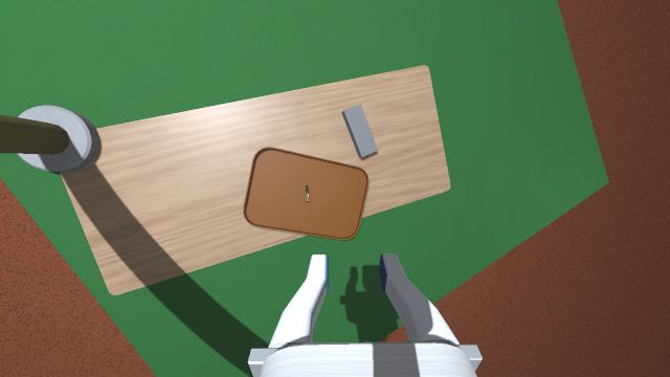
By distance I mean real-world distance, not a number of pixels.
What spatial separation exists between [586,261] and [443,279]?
6.570ft

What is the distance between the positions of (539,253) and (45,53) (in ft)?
7.469

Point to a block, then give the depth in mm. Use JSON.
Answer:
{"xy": [359, 131], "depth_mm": 435}

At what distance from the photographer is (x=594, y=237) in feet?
5.709

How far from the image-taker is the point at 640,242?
1.854 meters

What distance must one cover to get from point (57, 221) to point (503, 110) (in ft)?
2.651

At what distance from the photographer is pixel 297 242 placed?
445mm

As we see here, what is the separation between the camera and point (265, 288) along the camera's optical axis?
0.438 m

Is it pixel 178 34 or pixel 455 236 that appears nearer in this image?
pixel 178 34

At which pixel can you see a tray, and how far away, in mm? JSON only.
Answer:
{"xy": [287, 194], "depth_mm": 430}

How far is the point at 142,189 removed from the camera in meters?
0.382

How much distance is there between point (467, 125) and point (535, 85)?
0.191 m

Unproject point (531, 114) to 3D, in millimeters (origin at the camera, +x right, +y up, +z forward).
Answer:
(429, 161, 538)

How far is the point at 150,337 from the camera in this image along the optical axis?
15.84 inches

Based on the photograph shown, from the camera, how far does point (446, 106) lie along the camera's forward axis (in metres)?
0.489

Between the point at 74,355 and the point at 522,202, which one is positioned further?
the point at 74,355

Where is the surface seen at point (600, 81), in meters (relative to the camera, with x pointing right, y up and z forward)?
(1.761, 0.712, 1.634)

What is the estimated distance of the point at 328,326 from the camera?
0.471 metres

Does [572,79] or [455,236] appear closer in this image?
[455,236]
